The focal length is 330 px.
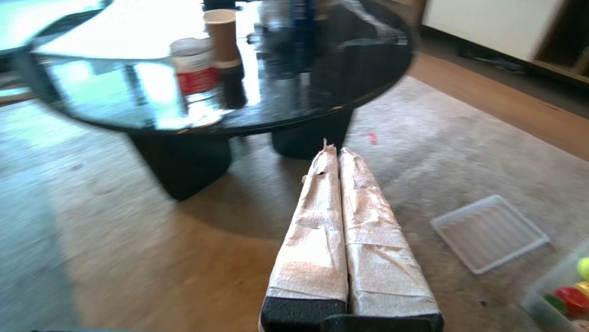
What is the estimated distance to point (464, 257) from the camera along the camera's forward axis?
0.829m

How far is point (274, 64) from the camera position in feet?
2.306

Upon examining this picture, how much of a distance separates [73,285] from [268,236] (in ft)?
1.584

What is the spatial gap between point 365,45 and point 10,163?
1216mm

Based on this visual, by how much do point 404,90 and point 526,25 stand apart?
583 mm

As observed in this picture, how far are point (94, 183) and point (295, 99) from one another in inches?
31.78

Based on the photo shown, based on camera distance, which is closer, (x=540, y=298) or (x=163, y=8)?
(x=540, y=298)

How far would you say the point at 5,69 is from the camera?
5.358 ft

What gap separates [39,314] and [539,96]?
6.387 feet

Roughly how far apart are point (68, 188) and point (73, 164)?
117 mm

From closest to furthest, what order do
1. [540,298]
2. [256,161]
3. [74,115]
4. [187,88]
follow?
[187,88] < [74,115] < [540,298] < [256,161]

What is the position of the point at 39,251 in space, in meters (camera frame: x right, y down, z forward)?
(-0.668, 0.225, 0.867)

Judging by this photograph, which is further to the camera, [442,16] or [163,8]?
[442,16]

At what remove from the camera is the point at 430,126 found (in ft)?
4.177

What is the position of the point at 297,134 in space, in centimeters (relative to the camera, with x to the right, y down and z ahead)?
(0.8, -9.8, 105.5)

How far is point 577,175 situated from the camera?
105.7 centimetres

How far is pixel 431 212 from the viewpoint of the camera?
0.945m

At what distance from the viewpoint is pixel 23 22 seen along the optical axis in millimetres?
1816

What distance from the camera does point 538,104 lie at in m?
1.401

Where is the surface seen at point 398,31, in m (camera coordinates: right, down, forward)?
(0.270, -0.348, 0.848)

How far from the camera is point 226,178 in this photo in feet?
3.493

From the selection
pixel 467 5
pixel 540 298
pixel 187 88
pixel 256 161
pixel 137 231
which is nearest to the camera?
pixel 187 88

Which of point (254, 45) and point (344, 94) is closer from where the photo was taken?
point (344, 94)
